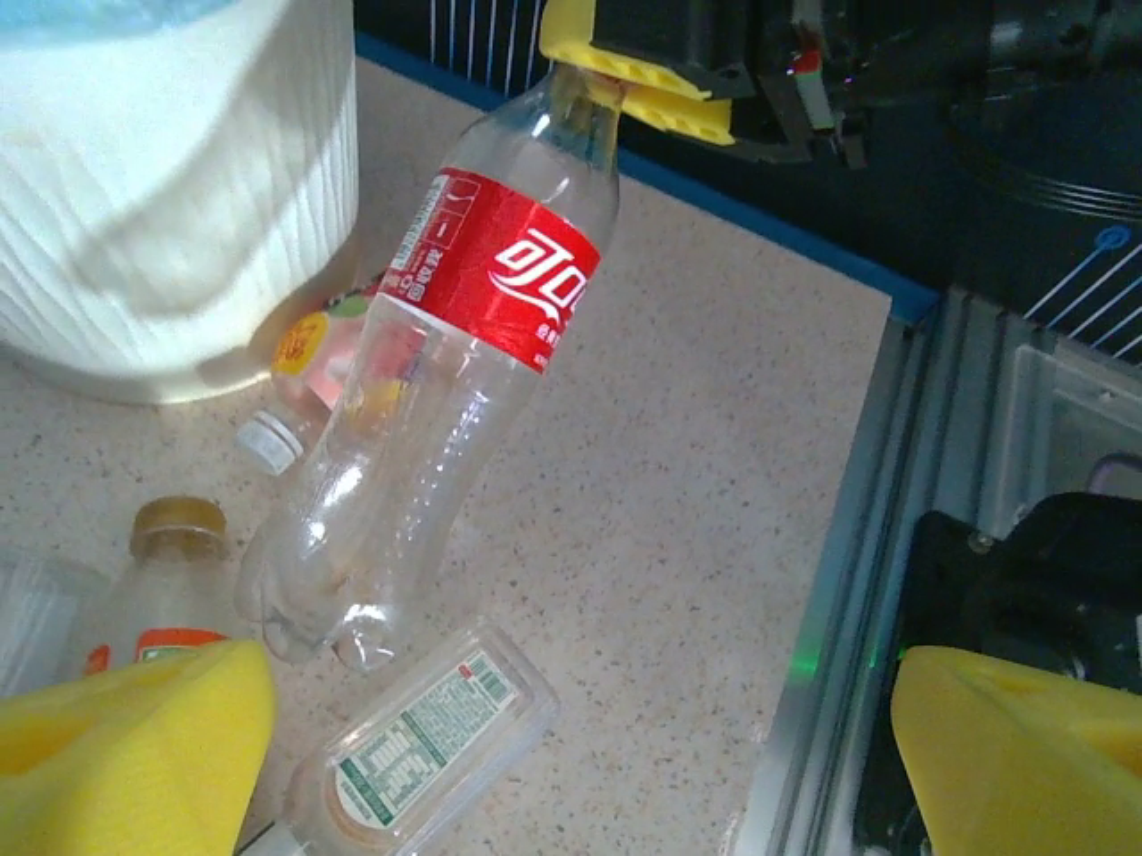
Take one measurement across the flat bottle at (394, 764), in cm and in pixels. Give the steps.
Real size ≈ 5.7 cm
Opposite edges: (353, 717), (449, 825)
Size in pixels = √((449 − 353)² + (825 − 717)²) = 144 px
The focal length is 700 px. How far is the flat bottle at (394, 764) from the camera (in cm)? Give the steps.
Distance from the camera = focal length × real size ÷ size in pixels = 700 × 5.7 ÷ 144 = 27.7 cm
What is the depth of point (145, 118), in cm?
24.2
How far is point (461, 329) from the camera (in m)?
0.211
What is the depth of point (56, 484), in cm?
36.2
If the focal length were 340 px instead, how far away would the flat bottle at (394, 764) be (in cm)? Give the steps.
Distance from the camera = focal length × real size ÷ size in pixels = 340 × 5.7 ÷ 144 = 13.5 cm
